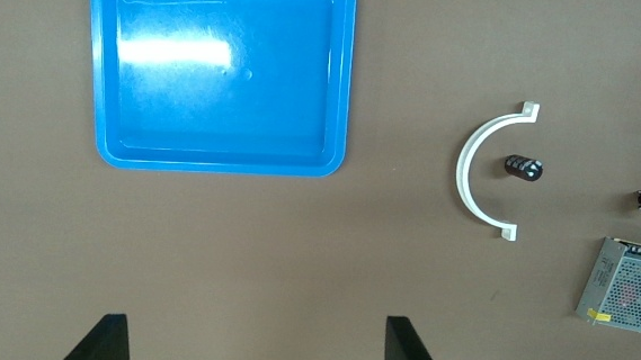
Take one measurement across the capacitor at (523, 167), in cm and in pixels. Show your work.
Actual size ≈ 4.9 cm
Opposite edges: (504, 163), (541, 172)
Size in pixels = sqrt((541 - 504)^2 + (172 - 163)^2) = 38 px
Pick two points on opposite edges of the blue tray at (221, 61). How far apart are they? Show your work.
Actual size ≈ 33.2 cm
Opposite edges: (93, 62), (349, 73)
Size in pixels = sqrt((349 - 93)^2 + (73 - 62)^2) = 256 px
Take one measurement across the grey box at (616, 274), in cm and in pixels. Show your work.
Actual size ≈ 13.0 cm
Opposite edges: (607, 325), (623, 239)
Size in pixels = sqrt((623 - 607)^2 + (325 - 239)^2) = 87 px
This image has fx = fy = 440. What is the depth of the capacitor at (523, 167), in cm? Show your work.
Depth = focal length * actual size / size in pixels = 440 * 4.9 / 38 = 56.7 cm
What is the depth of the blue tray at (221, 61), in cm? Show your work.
Depth = focal length * actual size / size in pixels = 440 * 33.2 / 256 = 57.1 cm
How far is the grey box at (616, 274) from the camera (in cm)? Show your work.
Depth = focal length * actual size / size in pixels = 440 * 13.0 / 87 = 65.7 cm
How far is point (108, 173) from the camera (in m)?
0.616
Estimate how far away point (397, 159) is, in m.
0.622
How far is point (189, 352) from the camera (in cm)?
67.7
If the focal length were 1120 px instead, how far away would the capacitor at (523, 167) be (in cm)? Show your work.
Depth = focal length * actual size / size in pixels = 1120 * 4.9 / 38 = 144.4 cm
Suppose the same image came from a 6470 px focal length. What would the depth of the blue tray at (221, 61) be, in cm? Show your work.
Depth = focal length * actual size / size in pixels = 6470 * 33.2 / 256 = 839.1 cm
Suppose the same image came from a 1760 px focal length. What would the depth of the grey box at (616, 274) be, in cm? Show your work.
Depth = focal length * actual size / size in pixels = 1760 * 13.0 / 87 = 263.0 cm
